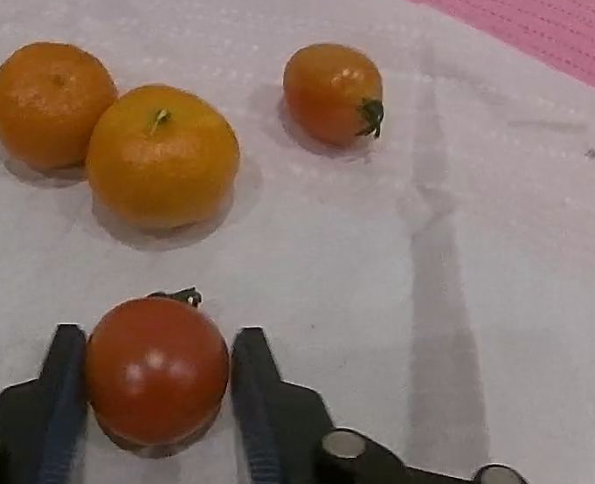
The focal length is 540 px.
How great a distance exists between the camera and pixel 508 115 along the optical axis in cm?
19.7

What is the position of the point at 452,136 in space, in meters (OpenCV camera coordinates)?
(0.056, -0.036, 0.185)

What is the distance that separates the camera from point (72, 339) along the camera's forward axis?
0.346 feet

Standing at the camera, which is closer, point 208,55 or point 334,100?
point 334,100

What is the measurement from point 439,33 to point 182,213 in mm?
150

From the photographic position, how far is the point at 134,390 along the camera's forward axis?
0.10 m

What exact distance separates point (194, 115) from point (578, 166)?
0.15m

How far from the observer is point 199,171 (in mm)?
127

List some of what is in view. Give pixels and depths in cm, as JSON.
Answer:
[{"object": "red tomato", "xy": [157, 371], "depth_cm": 9.9}, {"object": "small orange tomato", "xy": [330, 93], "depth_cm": 15.7}]

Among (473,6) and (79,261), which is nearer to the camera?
(79,261)

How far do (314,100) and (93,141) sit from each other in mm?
68

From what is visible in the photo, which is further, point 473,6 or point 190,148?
point 473,6

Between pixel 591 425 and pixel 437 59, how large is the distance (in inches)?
5.76

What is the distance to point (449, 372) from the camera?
0.447ft

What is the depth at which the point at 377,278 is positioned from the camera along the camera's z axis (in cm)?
14.9

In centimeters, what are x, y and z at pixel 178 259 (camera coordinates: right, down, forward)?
(-3.1, 0.5, 14.0)

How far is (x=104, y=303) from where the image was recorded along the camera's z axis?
0.13m

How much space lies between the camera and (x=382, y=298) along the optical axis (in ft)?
0.48
